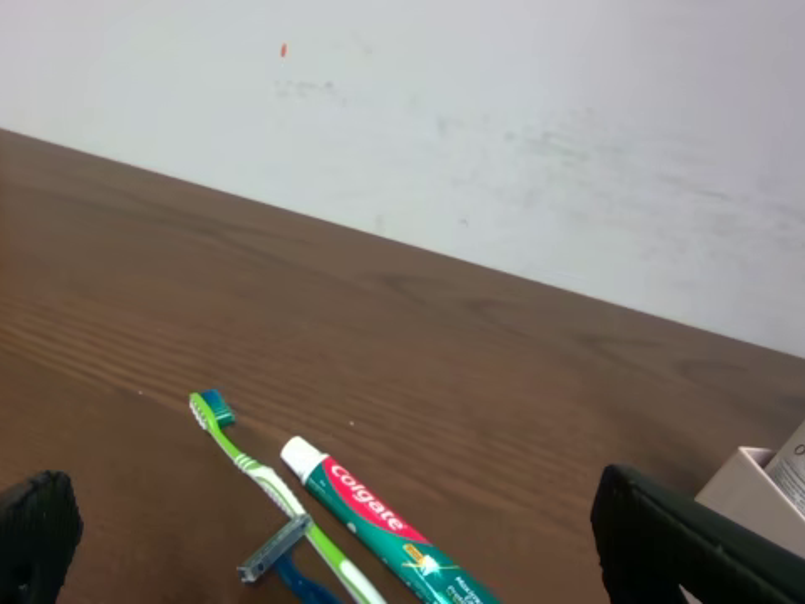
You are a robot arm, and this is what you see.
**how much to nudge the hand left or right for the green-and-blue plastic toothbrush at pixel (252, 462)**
3.9cm left.

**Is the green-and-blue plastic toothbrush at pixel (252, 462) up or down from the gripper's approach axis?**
Down.

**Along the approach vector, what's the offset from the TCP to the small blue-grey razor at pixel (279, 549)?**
10.7cm.

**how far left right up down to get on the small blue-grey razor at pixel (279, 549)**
2.0cm left, then 14.3cm down.

